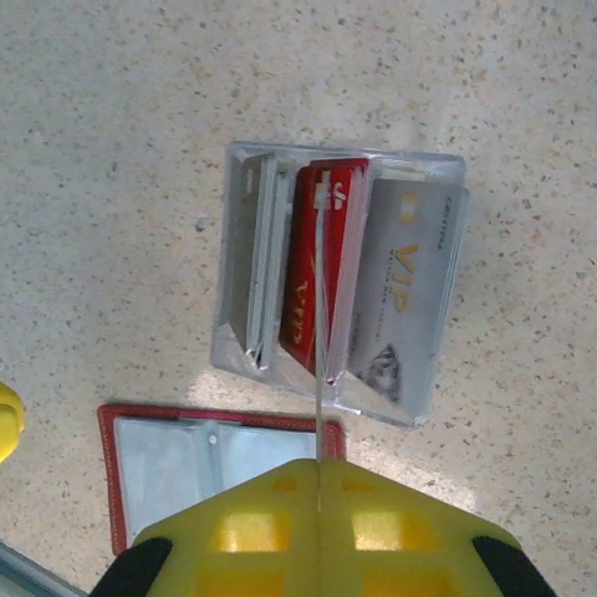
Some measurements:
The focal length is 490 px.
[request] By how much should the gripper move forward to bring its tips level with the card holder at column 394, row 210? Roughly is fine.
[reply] approx. 11 cm
